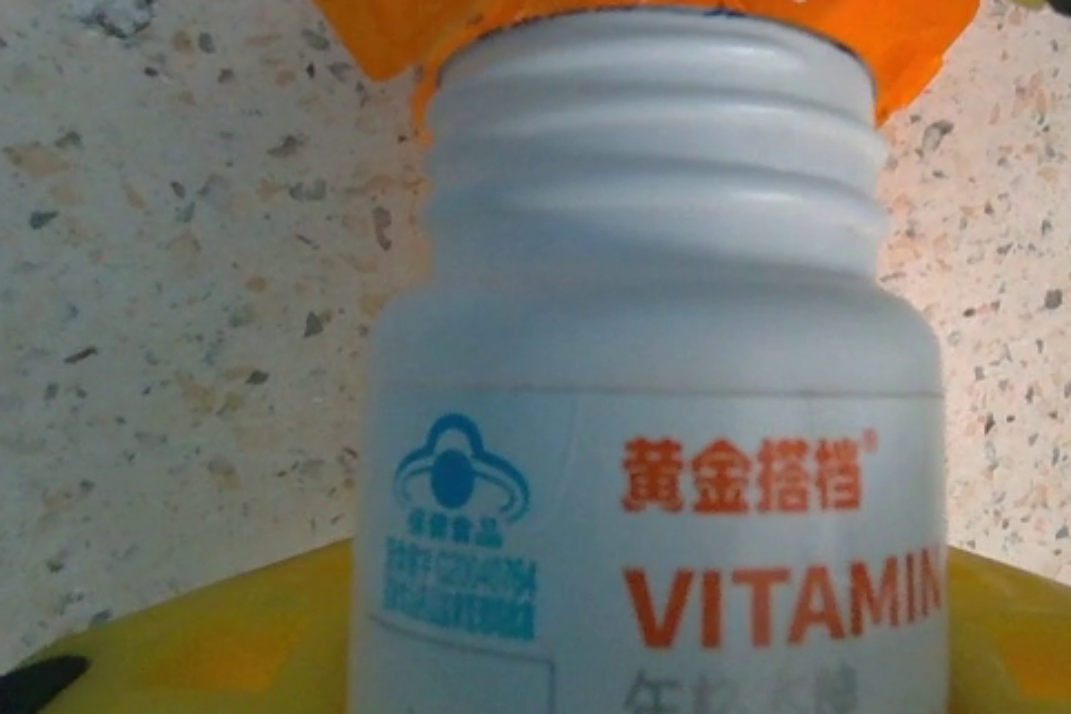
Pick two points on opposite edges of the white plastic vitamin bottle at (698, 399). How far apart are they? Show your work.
Physical span ≈ 4.0 cm
Edges: (372, 399), (941, 399)
Apparent span = 941 - 372 = 569 px
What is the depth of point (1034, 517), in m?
0.145
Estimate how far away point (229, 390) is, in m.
0.099
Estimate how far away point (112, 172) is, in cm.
9.2
